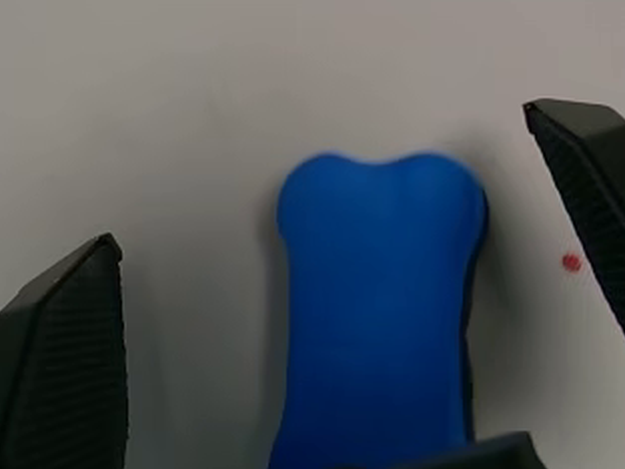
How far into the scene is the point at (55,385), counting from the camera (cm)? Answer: It's roughly 10.1cm from the lens.
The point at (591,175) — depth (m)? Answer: Roughly 0.101m from the viewpoint.
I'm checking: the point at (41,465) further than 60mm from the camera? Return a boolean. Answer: true
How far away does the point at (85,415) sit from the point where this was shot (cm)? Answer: It's roughly 10.7cm from the lens.
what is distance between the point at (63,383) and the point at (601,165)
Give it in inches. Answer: Approximately 2.9in.
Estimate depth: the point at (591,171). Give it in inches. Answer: That's 4.0in.
